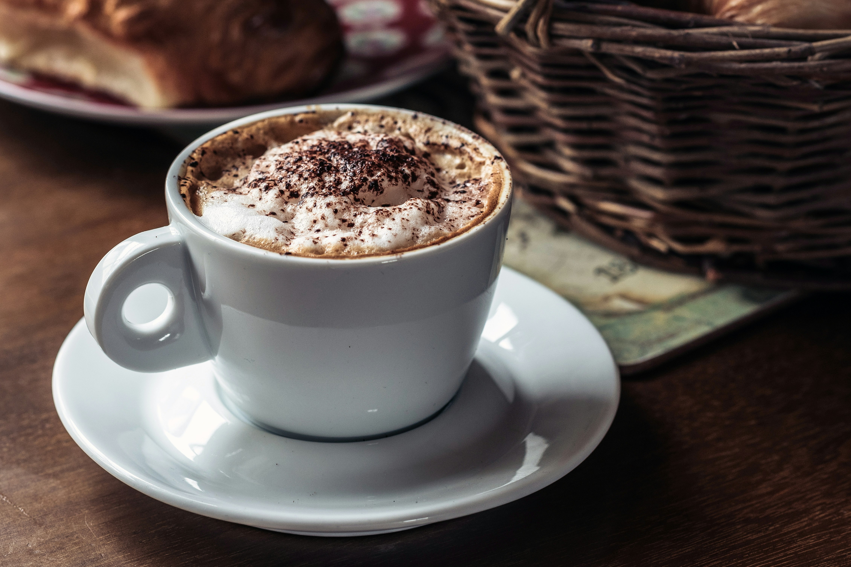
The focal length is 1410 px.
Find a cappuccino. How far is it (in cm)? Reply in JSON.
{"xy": [344, 183], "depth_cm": 35.6}
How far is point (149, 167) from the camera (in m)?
0.53
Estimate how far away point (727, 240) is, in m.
0.46
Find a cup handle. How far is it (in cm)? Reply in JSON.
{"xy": [164, 329], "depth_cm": 35.7}
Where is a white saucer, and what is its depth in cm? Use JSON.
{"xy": [356, 480], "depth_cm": 34.6}
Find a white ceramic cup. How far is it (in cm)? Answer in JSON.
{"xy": [306, 316], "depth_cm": 33.6}
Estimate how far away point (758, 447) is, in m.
0.39
